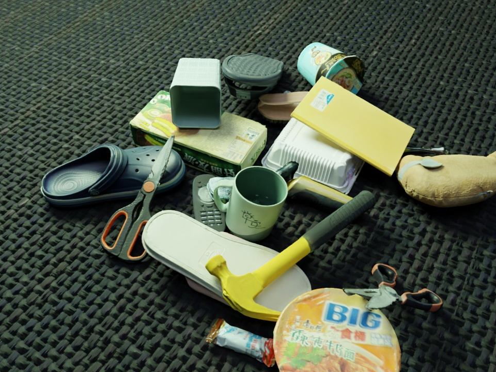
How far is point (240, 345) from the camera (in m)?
0.65
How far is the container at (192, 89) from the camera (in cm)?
87.5
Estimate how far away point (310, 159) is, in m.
0.85
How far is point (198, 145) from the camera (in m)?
0.87
